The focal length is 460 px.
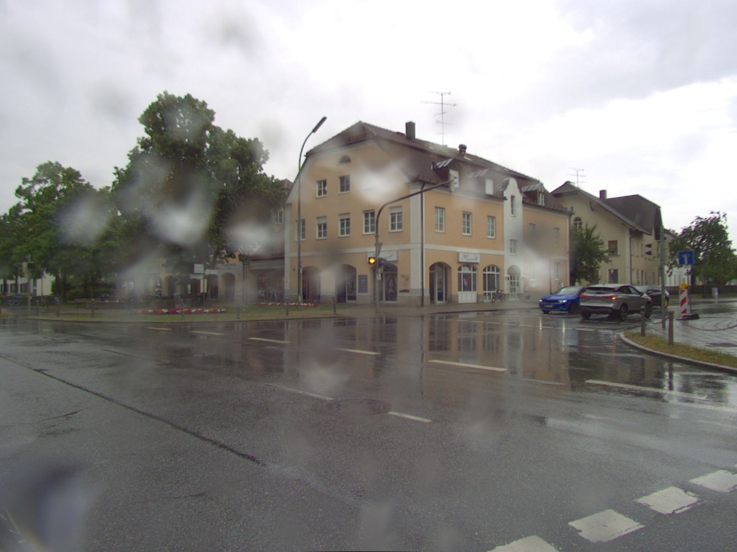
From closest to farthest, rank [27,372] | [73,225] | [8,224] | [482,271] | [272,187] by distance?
[27,372]
[272,187]
[482,271]
[73,225]
[8,224]

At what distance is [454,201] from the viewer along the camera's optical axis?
106 feet

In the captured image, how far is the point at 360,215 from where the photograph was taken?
32.6m

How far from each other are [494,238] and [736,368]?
2741 centimetres

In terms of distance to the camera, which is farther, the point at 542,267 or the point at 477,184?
the point at 542,267

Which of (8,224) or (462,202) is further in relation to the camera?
(8,224)

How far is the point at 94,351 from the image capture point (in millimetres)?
10399

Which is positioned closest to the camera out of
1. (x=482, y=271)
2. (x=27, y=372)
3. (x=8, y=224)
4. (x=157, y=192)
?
(x=27, y=372)

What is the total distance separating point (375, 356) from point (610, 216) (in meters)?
38.1

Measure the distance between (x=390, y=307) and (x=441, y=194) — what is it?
323 inches

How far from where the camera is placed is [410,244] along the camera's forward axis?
1183 inches

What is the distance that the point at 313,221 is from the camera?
3531cm

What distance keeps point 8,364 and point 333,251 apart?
2607 cm

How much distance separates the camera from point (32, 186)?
48115 mm

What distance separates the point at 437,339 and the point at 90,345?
24.2 meters

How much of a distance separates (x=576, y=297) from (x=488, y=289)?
14.0 metres

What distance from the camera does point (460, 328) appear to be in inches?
1280

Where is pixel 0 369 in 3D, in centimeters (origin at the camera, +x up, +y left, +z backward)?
(-159, 648, -805)

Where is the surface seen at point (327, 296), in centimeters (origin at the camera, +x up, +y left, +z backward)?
(-146, 302, -3426)

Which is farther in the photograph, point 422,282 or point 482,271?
point 482,271

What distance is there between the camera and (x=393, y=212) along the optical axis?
102ft

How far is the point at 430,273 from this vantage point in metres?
32.4

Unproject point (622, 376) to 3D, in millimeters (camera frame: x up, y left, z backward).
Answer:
(-11237, -29211, -53052)
